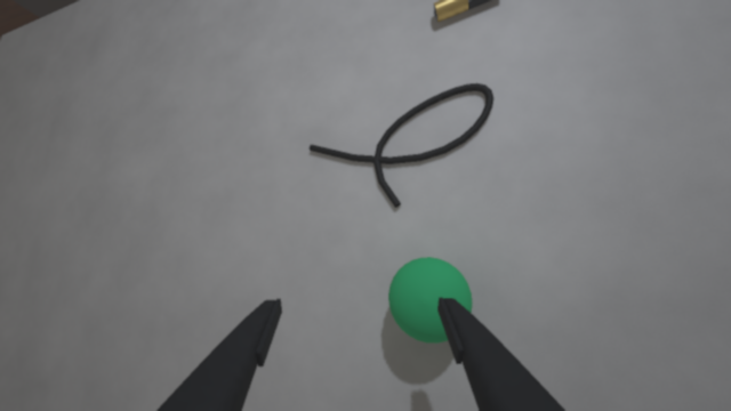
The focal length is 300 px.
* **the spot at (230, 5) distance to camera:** 33.1cm
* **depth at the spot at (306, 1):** 29.8cm
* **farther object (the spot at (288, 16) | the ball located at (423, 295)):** the spot at (288, 16)
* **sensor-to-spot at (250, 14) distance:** 31.8cm
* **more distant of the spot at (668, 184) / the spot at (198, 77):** the spot at (198, 77)
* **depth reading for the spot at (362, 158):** 23.4cm
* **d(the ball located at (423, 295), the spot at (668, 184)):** 16.1cm
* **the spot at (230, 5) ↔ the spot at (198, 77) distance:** 9.0cm
